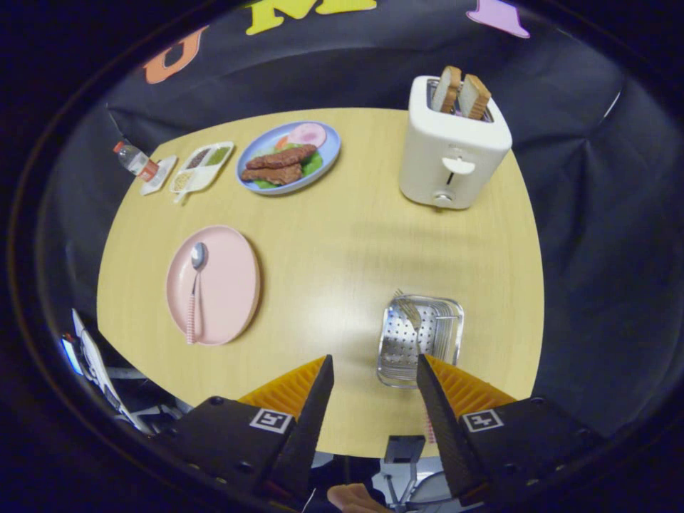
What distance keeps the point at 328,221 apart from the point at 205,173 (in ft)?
1.13

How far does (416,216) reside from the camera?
0.34 metres

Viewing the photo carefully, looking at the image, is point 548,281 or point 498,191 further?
point 548,281

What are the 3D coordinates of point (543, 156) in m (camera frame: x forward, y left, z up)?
(0.469, -0.656, 0.411)

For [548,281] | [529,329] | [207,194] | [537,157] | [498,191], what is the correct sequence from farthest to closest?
[548,281]
[537,157]
[207,194]
[498,191]
[529,329]

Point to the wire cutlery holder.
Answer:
(420, 343)

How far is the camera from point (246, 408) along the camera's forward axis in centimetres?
6.8

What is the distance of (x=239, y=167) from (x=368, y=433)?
558 millimetres

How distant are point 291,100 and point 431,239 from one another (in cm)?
63.8

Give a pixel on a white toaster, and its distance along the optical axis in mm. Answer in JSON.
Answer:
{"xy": [451, 150], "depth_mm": 213}

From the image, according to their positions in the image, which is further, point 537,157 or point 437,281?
point 537,157

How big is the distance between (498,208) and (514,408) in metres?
0.38

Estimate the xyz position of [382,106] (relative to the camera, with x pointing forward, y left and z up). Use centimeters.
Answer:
(53.0, -9.4, 51.1)

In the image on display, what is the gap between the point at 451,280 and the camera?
0.30 m

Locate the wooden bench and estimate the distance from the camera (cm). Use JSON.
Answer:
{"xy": [347, 249], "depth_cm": 33.5}

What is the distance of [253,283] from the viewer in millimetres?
300

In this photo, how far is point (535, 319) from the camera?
0.812ft

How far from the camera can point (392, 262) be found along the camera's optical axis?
1.047 feet

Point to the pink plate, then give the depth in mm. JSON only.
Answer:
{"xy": [222, 285], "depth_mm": 333}

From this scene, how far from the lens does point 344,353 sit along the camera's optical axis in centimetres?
27.7

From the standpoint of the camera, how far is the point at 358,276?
1.042ft

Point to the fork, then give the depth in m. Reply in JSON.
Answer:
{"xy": [408, 310], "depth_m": 0.271}
